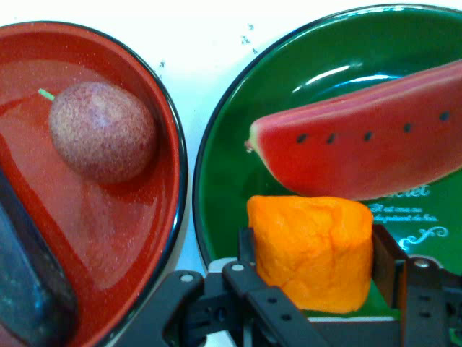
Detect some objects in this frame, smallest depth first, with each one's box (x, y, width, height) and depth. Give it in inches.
- red watermelon slice: [245, 60, 217, 140], 8.6 in
- green plate: [193, 4, 269, 313], 11.2 in
- red plate: [0, 22, 187, 324], 11.2 in

